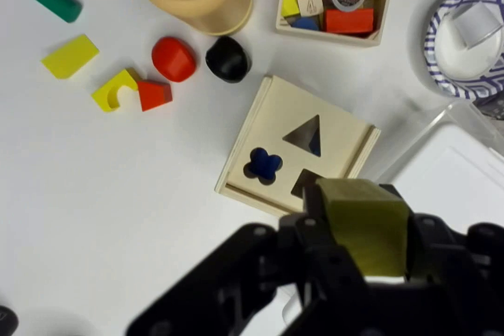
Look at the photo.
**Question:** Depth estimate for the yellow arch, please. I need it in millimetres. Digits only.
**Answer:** 461

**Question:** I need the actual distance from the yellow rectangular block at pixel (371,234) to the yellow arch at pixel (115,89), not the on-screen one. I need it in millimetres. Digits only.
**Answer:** 440

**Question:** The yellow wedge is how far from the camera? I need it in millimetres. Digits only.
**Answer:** 455

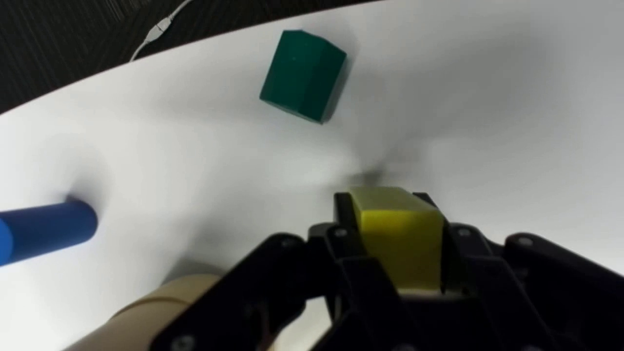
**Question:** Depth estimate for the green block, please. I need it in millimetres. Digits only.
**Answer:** 190

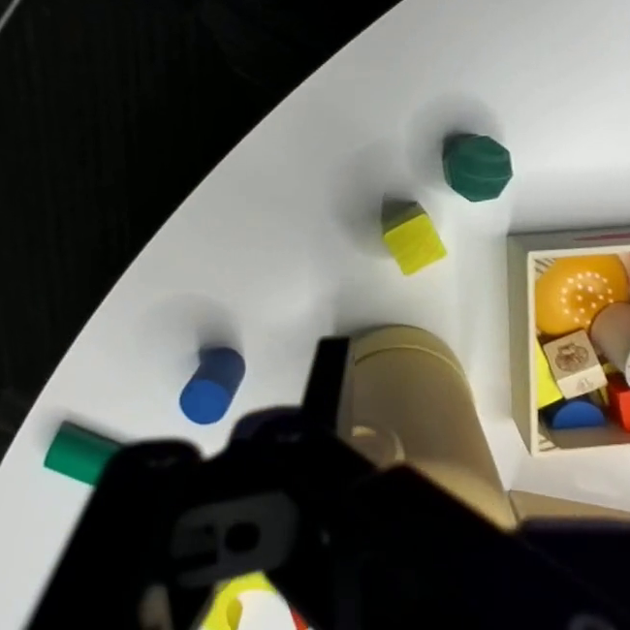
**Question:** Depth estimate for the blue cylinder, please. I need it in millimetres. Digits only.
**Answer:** 425

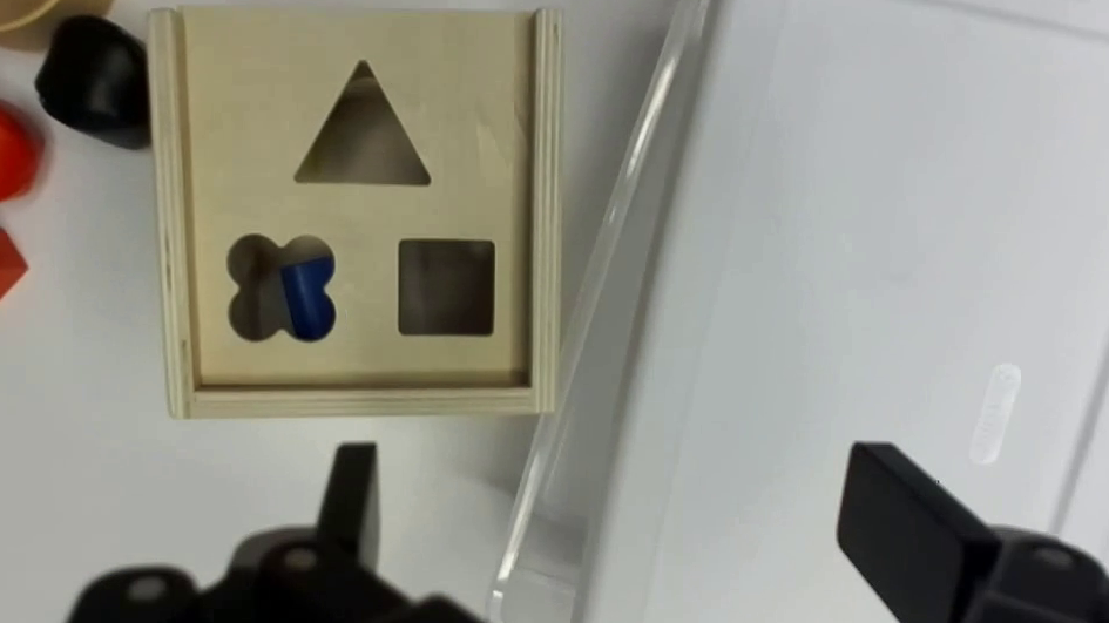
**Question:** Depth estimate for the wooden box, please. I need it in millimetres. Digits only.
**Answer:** 309

